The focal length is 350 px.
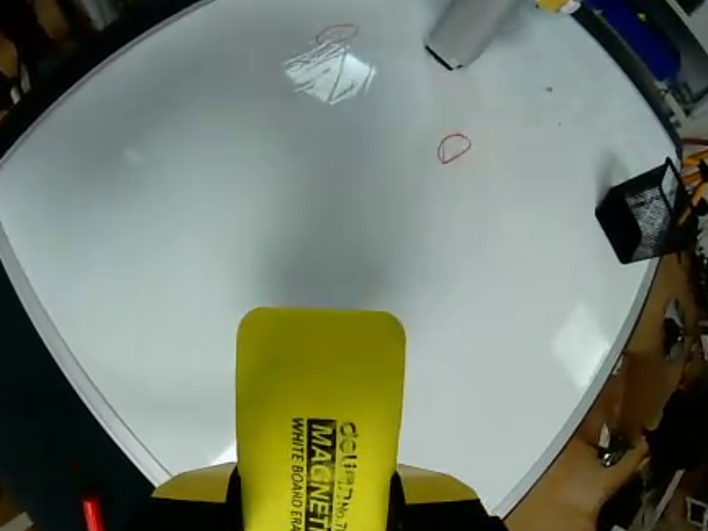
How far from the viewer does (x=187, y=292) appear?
219 mm

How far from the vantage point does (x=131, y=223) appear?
8.70 inches

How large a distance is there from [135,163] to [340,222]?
0.567 feet

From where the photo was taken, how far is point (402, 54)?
29.9cm

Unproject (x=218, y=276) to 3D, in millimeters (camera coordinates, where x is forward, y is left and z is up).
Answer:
(225, 92, -6)

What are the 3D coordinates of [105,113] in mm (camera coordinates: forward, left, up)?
(235, 218, 151)

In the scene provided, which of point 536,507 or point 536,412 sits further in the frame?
point 536,507

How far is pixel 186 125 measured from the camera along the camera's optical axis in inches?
9.63

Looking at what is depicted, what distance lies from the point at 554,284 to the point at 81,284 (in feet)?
1.30

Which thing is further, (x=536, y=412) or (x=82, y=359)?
(x=536, y=412)

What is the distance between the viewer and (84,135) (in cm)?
22.8

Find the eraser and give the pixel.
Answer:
(320,458)

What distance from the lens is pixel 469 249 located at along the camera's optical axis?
265 millimetres

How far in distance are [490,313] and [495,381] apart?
5.3 cm

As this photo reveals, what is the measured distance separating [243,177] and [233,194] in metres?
0.01

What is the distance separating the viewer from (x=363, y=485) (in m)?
0.08

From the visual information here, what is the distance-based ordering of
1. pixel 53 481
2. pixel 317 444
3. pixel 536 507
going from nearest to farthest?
pixel 317 444 → pixel 53 481 → pixel 536 507

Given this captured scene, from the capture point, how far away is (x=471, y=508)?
68 mm
